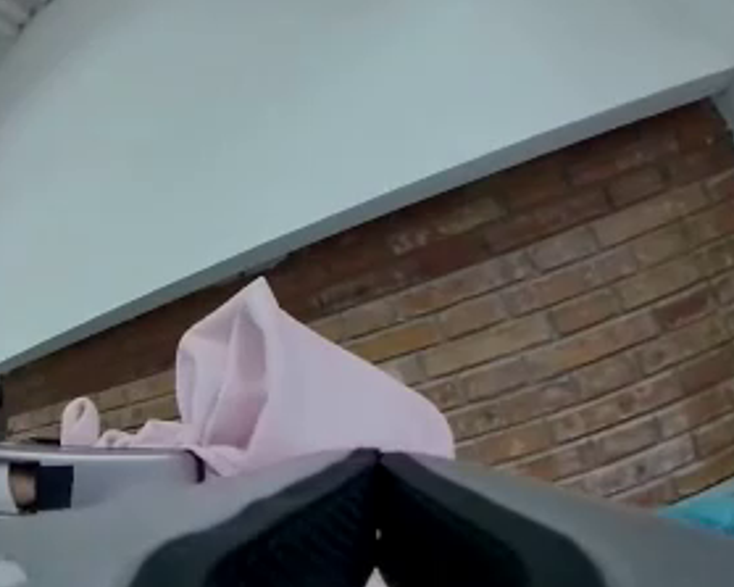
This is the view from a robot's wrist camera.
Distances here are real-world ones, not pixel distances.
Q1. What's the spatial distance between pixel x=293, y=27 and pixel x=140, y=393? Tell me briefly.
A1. The distance is about 907 mm.

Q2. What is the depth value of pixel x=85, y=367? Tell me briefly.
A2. It's about 962 mm away.

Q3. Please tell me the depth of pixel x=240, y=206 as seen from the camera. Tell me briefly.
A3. 694 mm from the camera.

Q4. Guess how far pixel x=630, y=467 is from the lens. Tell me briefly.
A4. I'd estimate 597 mm.

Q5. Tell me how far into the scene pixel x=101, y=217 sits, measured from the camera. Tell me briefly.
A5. Close to 809 mm.

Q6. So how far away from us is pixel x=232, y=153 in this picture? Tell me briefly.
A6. Maybe 710 mm.

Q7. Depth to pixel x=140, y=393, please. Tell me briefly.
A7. Around 896 mm.

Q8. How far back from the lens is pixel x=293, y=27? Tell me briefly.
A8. Maybe 701 mm.

